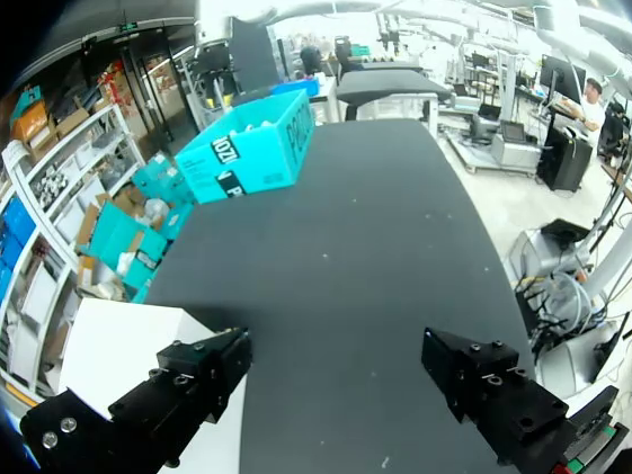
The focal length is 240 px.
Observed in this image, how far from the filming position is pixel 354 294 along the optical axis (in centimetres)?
32.2

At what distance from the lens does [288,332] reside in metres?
0.303

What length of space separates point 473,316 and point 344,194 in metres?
0.339

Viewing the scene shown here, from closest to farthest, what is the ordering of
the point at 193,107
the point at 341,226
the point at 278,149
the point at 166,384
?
the point at 166,384, the point at 341,226, the point at 278,149, the point at 193,107

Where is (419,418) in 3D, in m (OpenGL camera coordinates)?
(0.110, -0.200, -0.188)

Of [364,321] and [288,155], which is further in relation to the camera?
[288,155]

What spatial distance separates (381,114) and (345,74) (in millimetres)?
1120

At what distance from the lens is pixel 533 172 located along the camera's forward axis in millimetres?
1406

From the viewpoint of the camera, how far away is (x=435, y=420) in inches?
7.07

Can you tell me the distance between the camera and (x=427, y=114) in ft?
4.142

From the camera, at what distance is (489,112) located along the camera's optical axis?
1655 millimetres

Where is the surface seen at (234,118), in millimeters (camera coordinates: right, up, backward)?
(-300, 429, -754)

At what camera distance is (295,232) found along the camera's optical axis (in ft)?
1.434

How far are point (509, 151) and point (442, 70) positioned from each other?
2988 mm

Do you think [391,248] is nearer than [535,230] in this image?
Yes

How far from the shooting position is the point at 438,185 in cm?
44.9

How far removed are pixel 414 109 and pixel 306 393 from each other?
10.140 ft
